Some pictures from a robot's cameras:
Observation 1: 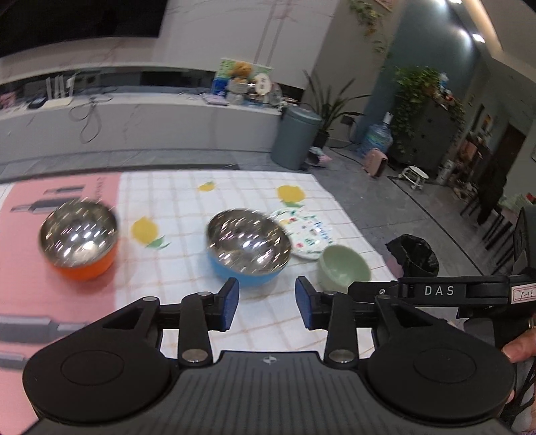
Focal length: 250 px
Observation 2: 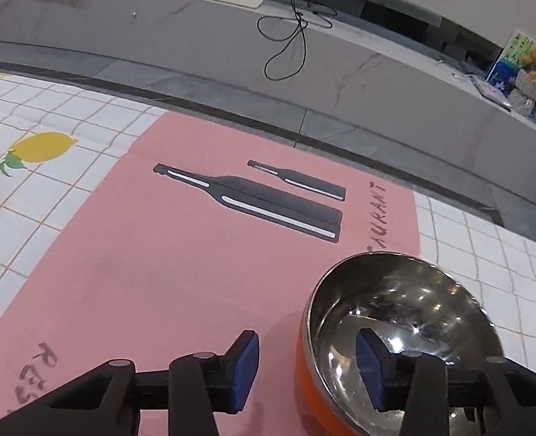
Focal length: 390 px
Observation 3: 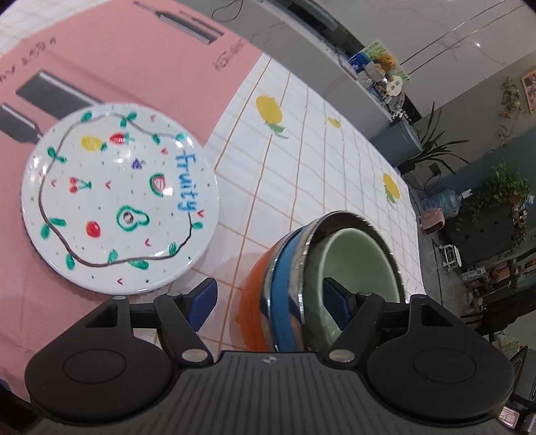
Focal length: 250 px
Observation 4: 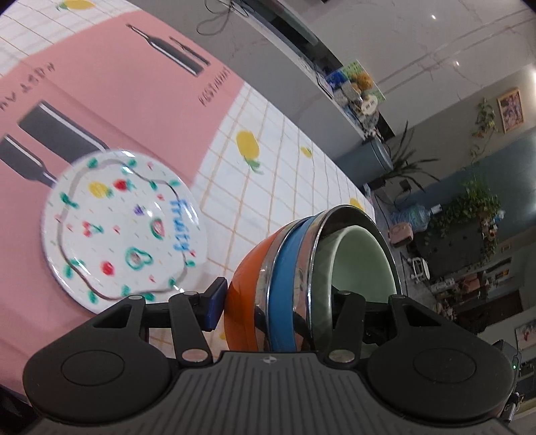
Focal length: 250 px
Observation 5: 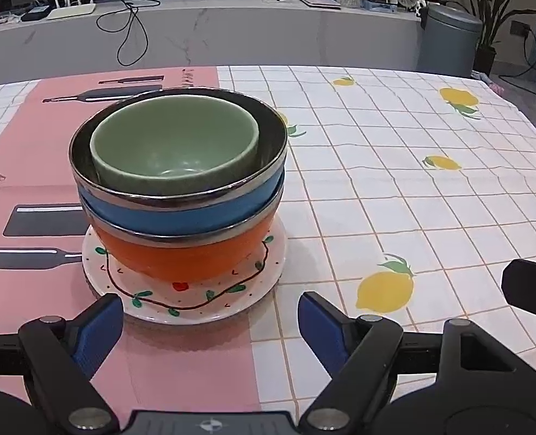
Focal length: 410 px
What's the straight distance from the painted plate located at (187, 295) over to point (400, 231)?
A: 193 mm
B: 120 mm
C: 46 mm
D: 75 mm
A
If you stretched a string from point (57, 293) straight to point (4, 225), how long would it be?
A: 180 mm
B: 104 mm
B
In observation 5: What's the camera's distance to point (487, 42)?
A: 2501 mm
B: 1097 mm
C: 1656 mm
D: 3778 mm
C
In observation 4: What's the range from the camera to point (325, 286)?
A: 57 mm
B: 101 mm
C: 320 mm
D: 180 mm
B
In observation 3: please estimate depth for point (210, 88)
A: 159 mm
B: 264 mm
B
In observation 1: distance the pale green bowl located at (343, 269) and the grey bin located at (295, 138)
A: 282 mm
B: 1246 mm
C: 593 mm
B
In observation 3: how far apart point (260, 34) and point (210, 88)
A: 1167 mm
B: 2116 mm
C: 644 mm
A
